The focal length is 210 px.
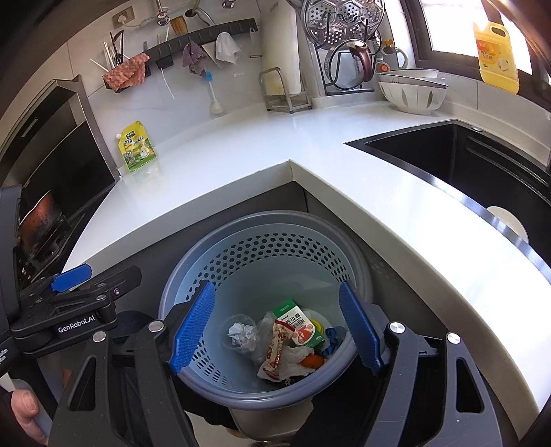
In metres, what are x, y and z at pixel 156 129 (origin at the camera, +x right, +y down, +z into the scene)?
(-0.467, -0.412, 0.656)

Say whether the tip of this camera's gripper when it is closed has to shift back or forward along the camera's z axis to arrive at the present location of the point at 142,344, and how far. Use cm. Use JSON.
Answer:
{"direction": "back", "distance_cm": 7.1}

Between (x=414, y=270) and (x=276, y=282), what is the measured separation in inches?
12.04

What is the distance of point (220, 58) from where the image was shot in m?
0.541

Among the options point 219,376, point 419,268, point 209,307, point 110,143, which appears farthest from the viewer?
point 110,143

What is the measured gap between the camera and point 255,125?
0.585 m

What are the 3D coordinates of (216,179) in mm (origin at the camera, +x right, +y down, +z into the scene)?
(-94, -87, 316)

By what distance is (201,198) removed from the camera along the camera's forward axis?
0.288 m

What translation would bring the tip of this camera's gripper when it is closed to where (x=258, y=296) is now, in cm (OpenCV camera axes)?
(-3.9, 9.3, 29.8)

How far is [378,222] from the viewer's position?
6.56 inches

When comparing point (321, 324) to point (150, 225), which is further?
point (321, 324)

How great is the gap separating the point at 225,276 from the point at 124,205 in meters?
0.286

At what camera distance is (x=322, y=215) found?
0.337 metres

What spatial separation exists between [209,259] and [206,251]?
0.015 meters

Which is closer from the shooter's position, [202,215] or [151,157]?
[202,215]

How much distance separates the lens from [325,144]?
0.322 meters

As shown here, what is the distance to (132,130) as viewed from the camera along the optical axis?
607 millimetres

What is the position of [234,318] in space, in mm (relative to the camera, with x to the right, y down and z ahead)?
(-84, 169, 396)

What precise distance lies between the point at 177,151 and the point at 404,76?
70.3cm

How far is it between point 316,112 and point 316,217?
1.428ft

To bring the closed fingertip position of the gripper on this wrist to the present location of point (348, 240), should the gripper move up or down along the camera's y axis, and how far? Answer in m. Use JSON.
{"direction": "up", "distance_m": 0.029}

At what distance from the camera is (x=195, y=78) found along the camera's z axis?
59.9 centimetres

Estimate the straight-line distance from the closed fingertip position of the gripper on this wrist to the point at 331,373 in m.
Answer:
0.097

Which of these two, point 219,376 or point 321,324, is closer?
point 219,376

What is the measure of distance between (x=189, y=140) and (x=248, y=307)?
664 millimetres

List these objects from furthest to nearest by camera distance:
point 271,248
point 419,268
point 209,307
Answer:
point 271,248 > point 419,268 > point 209,307

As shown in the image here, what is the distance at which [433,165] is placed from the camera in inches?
15.00
